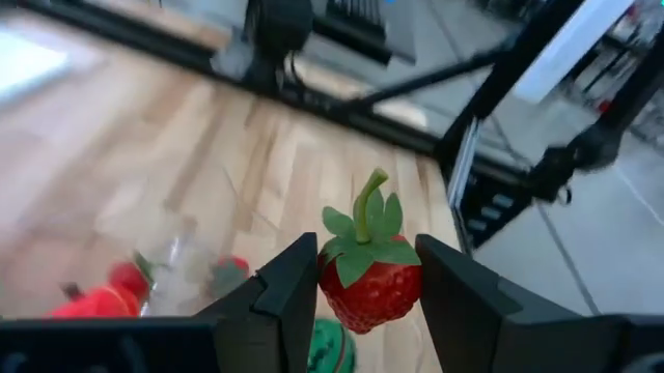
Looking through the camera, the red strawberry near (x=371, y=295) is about 9.0 centimetres away.
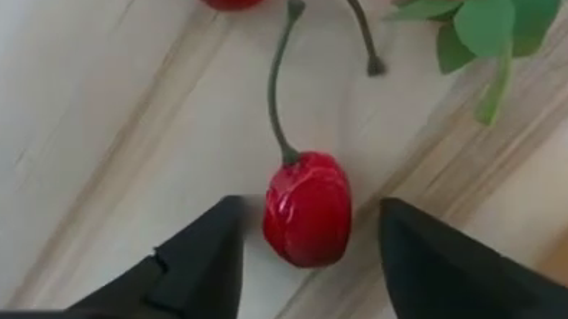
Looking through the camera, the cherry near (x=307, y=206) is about 9.5 centimetres away.
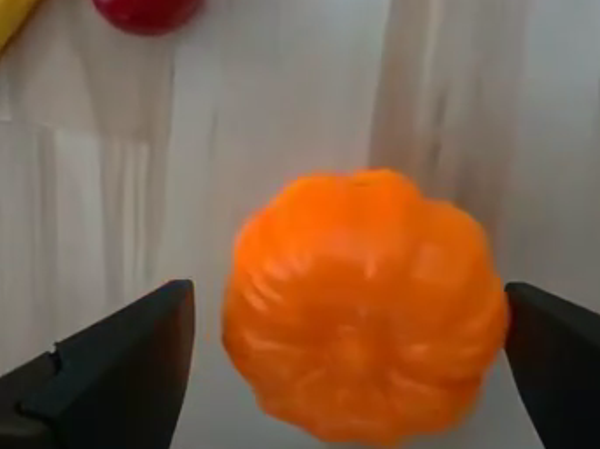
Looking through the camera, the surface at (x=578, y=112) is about 11.9 centimetres away.
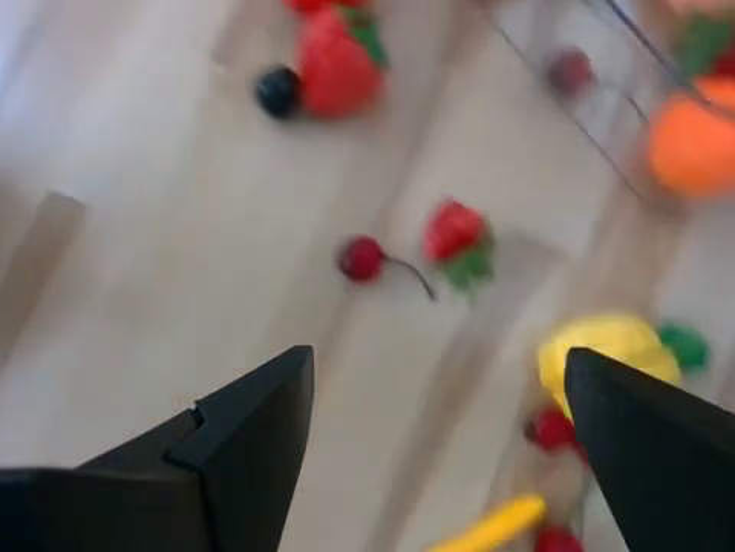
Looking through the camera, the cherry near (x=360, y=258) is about 23.1 centimetres away.
